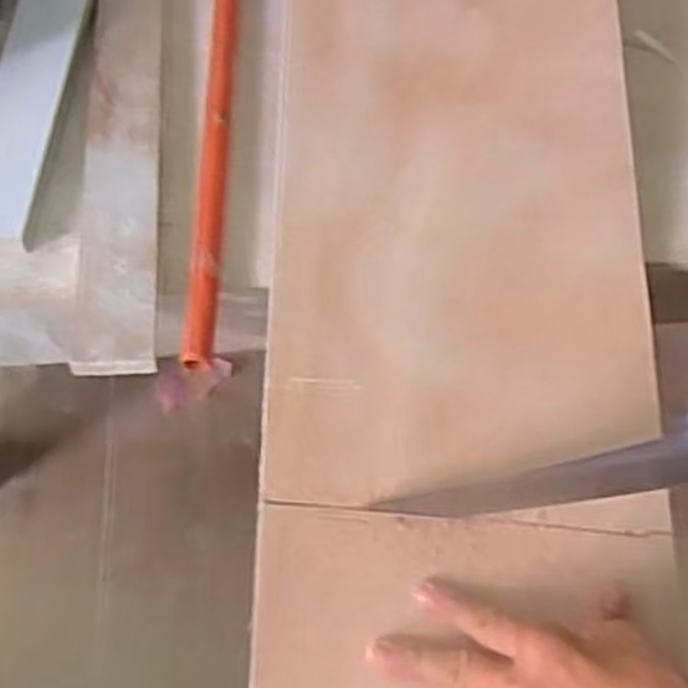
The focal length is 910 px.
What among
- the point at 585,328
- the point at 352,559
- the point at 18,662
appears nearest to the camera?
the point at 352,559

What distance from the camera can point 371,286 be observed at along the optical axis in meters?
0.608

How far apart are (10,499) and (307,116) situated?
65.7cm

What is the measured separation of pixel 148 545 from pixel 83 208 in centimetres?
56.1

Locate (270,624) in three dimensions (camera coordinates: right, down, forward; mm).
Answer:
(-44, 159, 548)

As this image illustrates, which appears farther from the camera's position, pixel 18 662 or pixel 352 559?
pixel 18 662

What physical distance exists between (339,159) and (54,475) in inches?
25.31

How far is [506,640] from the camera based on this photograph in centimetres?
53.3

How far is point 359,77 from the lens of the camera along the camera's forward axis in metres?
0.652

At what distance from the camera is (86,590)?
102.3 centimetres

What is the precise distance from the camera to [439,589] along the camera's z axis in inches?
21.82

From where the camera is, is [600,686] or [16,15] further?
[16,15]

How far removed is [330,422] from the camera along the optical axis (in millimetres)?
578

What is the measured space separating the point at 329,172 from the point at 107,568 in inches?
24.09

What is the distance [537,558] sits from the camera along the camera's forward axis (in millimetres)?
576

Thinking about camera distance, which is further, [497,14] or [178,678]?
[178,678]

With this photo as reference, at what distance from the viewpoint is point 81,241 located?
1.982ft

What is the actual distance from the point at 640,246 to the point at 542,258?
67 millimetres

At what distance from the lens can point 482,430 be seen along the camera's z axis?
0.592m

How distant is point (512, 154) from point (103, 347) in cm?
31.4

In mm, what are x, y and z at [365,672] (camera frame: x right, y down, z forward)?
(10, 184, 551)

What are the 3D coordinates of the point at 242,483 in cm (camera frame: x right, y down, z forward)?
(-12.6, 16.8, 113.7)

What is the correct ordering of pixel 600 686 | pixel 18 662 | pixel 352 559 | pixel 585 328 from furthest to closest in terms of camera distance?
pixel 18 662 → pixel 585 328 → pixel 352 559 → pixel 600 686
